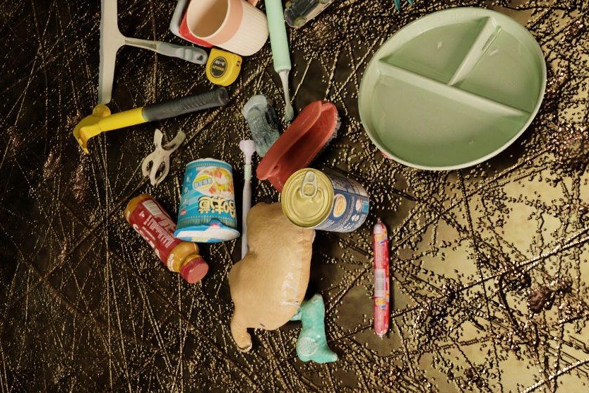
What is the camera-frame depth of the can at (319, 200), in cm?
85.0
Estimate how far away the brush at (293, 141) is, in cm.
91.3
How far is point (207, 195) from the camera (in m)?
0.928
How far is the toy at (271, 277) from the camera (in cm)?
90.3
